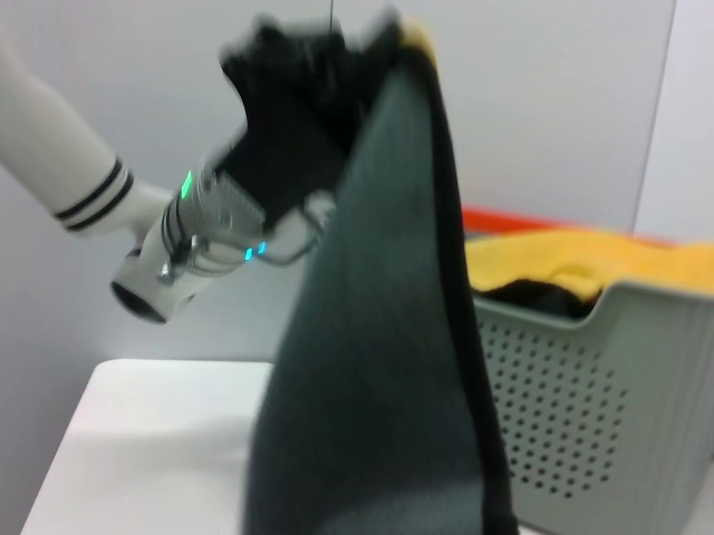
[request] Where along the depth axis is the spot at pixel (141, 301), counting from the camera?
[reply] 46.7 cm
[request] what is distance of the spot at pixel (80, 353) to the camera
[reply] 71.2 cm
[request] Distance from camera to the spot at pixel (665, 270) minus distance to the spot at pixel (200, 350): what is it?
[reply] -20.6 cm
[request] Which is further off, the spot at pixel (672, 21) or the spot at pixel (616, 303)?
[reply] The spot at pixel (672, 21)
